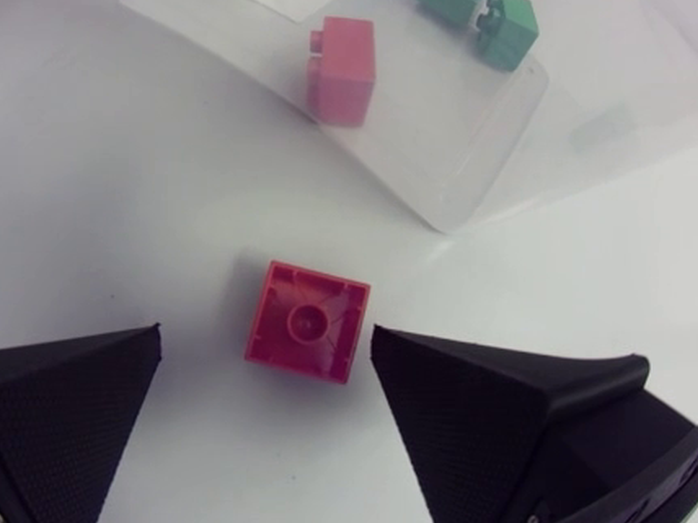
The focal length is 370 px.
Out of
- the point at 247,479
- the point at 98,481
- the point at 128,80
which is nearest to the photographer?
the point at 98,481

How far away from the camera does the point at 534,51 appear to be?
180 millimetres

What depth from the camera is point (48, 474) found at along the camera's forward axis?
40 mm

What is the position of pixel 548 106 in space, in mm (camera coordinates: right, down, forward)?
(115, -81, 172)

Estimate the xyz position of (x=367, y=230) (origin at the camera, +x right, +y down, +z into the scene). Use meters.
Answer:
(0.007, -0.012, 0.141)

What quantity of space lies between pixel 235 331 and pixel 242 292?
0.014 meters

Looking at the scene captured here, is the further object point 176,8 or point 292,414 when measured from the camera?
point 176,8

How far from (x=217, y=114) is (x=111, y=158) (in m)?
0.051

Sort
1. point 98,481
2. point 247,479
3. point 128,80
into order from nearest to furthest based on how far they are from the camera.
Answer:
point 98,481 → point 247,479 → point 128,80

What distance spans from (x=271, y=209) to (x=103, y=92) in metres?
0.105

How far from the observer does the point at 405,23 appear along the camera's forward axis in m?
0.167

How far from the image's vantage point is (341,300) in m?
0.115

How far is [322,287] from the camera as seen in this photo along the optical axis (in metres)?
0.116

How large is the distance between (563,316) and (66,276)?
0.709ft

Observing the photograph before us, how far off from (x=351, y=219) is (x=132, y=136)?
0.330 feet

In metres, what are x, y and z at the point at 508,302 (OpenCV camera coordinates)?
(0.067, 0.017, 0.146)

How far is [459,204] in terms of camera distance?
0.491 ft

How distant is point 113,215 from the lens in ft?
0.415

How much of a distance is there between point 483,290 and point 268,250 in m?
0.087

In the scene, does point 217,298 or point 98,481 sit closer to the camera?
point 98,481

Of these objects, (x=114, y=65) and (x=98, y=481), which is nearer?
(x=98, y=481)

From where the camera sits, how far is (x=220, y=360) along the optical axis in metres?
0.124

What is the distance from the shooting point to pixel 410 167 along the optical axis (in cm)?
14.9
